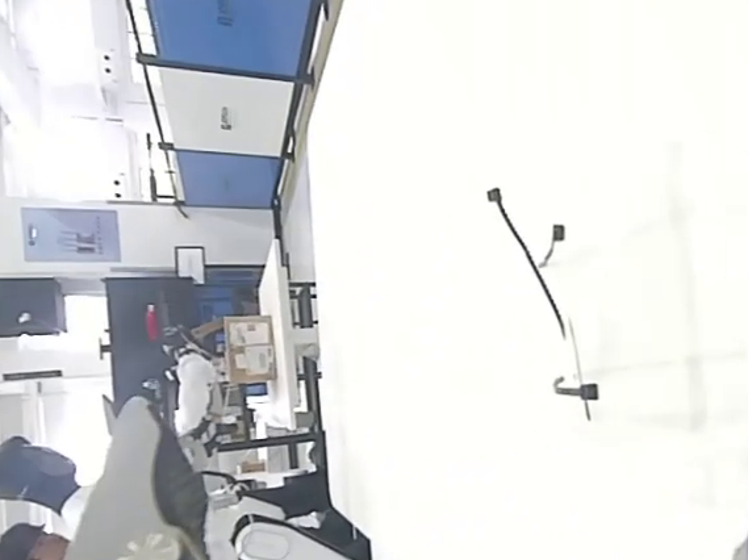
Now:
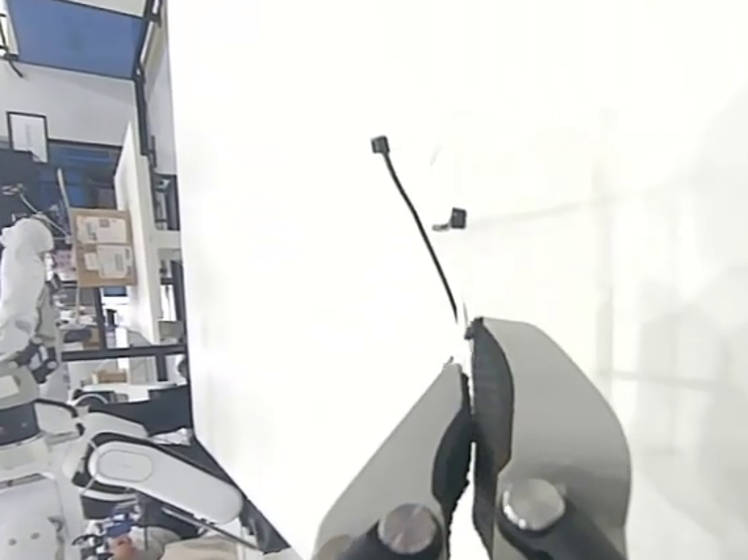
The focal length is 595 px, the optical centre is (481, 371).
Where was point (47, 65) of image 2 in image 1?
[206, 205]
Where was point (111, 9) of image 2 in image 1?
[255, 154]
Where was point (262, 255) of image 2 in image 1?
[389, 323]
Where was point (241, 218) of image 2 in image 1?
[370, 295]
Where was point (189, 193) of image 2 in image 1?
[325, 284]
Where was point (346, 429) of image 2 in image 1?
[470, 460]
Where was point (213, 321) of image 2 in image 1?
[346, 392]
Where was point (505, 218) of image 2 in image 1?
[599, 239]
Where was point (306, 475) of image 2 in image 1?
[435, 514]
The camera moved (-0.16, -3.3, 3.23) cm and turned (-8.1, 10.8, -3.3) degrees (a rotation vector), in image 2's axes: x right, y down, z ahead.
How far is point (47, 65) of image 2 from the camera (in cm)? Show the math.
In image 1: (206, 205)
Lens distortion: too large to triangulate
Depth ≈ 461.6 cm
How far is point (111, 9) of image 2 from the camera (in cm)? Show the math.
In image 1: (255, 154)
Lens distortion: too large to triangulate
Depth ≈ 414.1 cm
